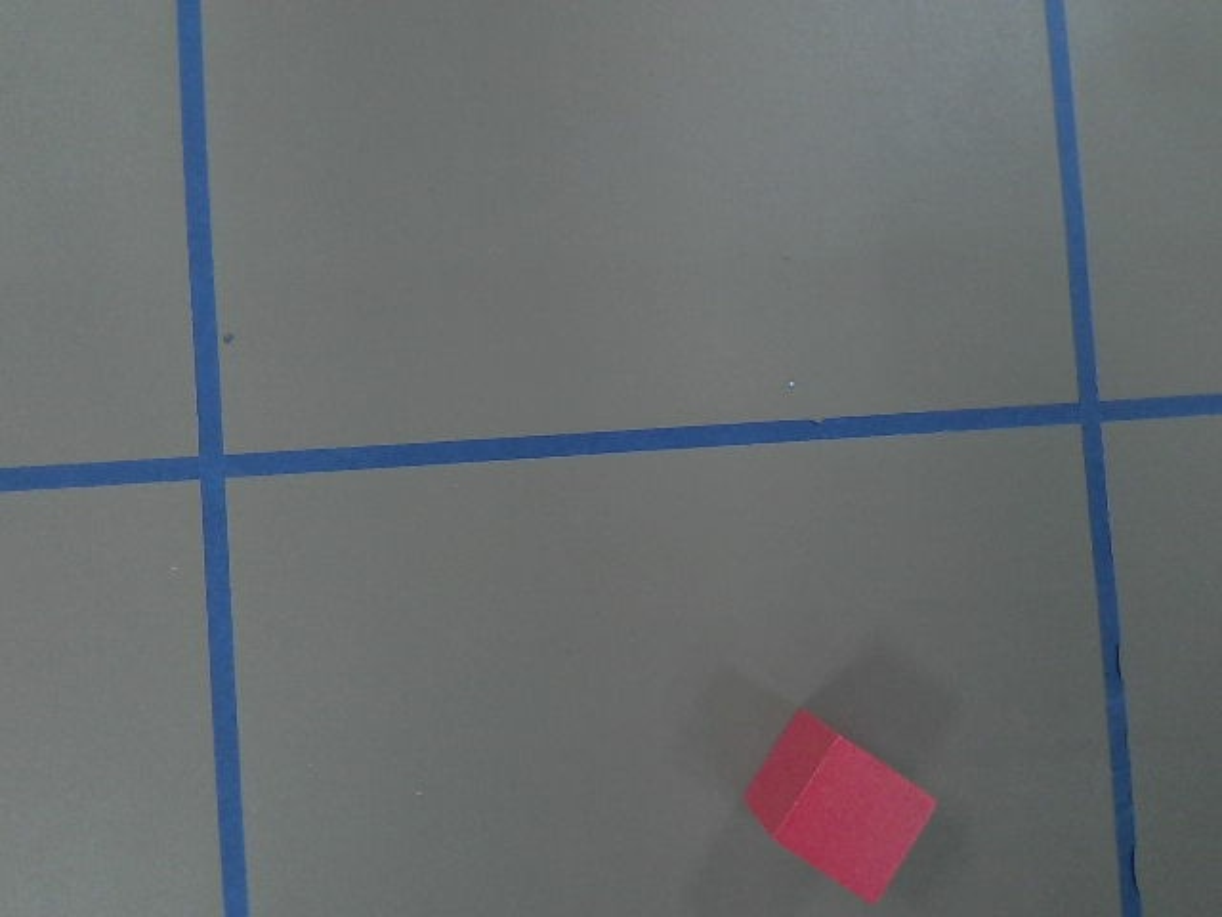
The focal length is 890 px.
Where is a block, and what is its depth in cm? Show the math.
Position in the image: (825, 797)
Opposite edges: (766, 760), (906, 853)
Size in the image = √((906 - 766)² + (853 - 760)²) = 168 px
Physical size ≈ 6.8 cm
Depth = focal length × physical size / size in the image = 890 × 6.8 / 168 = 36.0 cm
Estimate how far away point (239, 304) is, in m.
0.386
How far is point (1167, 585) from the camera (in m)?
0.424
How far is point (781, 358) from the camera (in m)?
0.409
